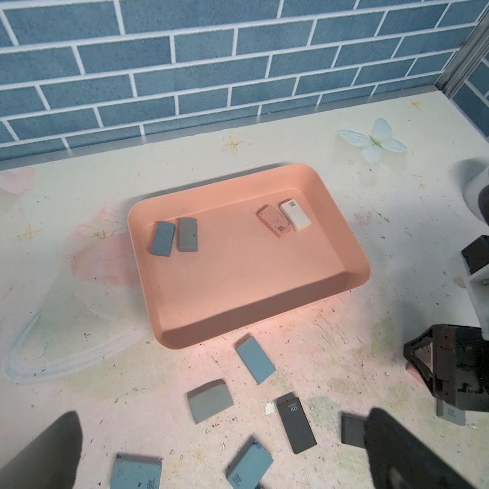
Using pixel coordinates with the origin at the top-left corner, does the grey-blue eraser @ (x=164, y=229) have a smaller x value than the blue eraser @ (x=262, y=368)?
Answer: Yes.
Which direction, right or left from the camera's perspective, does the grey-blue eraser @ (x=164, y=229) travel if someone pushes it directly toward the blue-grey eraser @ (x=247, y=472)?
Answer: Right.
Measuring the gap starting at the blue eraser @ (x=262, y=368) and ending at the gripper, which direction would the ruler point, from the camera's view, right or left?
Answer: Left.
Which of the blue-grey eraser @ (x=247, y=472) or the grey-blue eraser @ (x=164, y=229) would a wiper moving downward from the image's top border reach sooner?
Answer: The grey-blue eraser.
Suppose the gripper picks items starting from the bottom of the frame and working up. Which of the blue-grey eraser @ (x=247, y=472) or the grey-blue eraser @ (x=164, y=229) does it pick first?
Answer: The blue-grey eraser.
